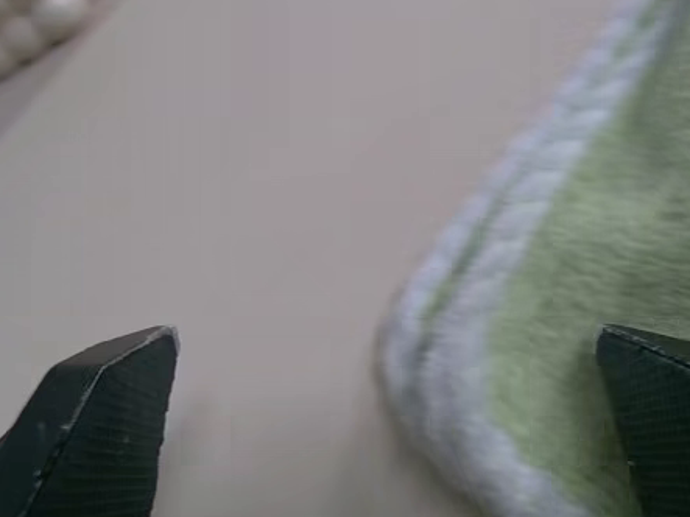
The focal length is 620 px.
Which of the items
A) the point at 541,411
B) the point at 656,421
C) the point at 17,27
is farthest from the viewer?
the point at 17,27

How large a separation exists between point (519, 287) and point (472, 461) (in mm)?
34

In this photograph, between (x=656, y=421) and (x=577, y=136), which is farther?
(x=577, y=136)

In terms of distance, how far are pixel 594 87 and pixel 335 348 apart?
8.3cm

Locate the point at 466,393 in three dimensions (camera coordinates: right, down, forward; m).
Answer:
(0.022, 0.025, 0.111)

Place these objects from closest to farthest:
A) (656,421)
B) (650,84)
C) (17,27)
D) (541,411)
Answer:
(656,421) → (541,411) → (650,84) → (17,27)

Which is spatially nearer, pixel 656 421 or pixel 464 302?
pixel 656 421

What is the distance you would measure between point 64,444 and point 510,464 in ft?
0.229

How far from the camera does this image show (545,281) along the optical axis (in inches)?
4.47

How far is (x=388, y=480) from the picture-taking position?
11.1 cm

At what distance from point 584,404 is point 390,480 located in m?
0.037

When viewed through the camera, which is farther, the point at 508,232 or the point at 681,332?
the point at 508,232

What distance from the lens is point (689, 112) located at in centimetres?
12.2

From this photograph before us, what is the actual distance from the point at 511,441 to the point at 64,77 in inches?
12.97

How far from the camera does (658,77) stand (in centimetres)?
13.3

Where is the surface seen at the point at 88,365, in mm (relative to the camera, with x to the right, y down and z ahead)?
(-32, 13, 74)

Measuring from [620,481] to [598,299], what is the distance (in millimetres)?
32

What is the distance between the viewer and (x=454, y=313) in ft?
0.400

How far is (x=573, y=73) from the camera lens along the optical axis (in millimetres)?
148

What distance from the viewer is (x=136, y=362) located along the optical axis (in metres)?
0.085

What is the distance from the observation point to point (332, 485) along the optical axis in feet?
0.378

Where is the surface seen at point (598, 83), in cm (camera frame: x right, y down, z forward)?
(5.7, -4.0, 14.2)

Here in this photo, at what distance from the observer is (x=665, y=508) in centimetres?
7.7
